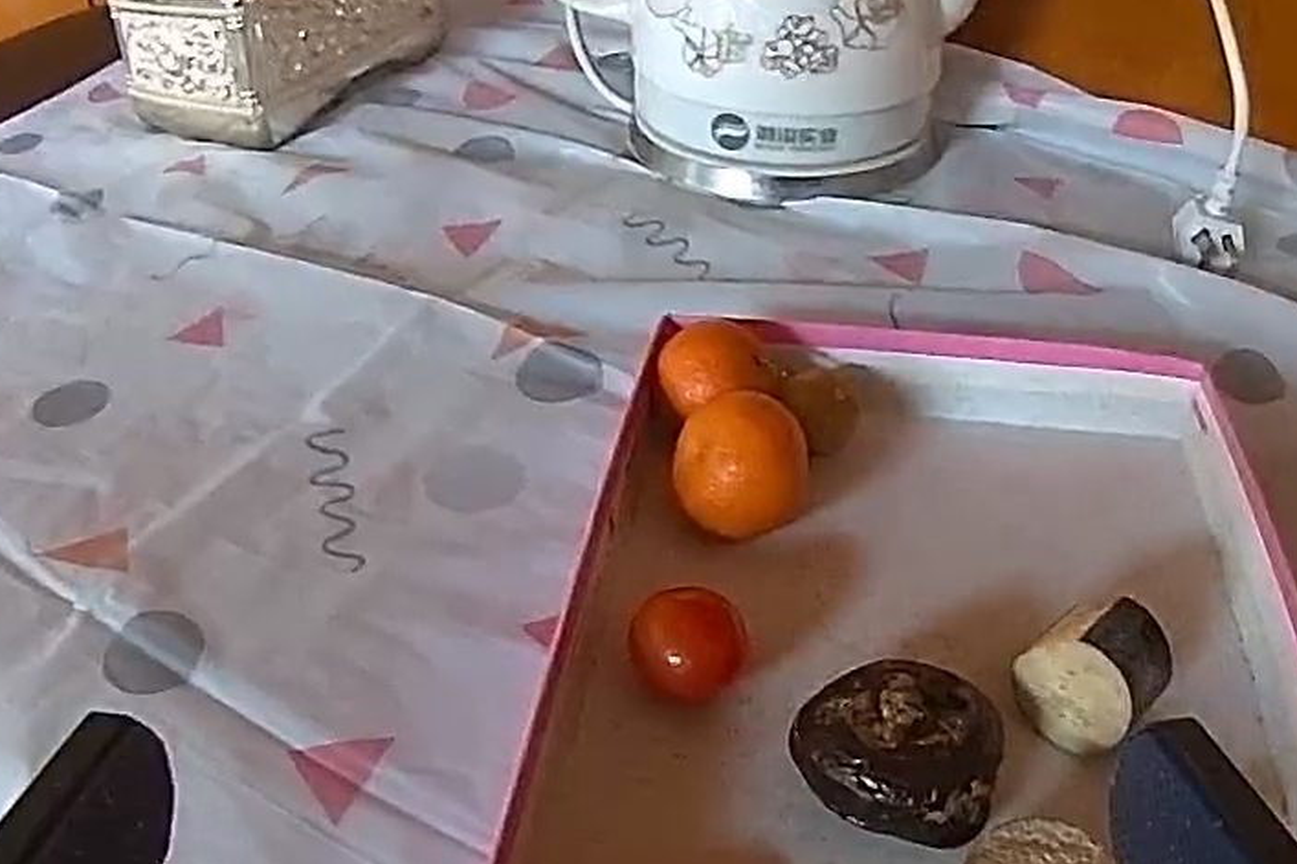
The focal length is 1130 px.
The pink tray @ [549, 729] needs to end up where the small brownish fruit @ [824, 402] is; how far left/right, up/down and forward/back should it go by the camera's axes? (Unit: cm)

Right: 7.5 centimetres; up: 6.9 centimetres; forward: 10.1 centimetres

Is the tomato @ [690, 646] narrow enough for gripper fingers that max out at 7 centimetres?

Yes

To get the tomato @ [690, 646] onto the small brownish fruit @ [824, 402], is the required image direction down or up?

Up

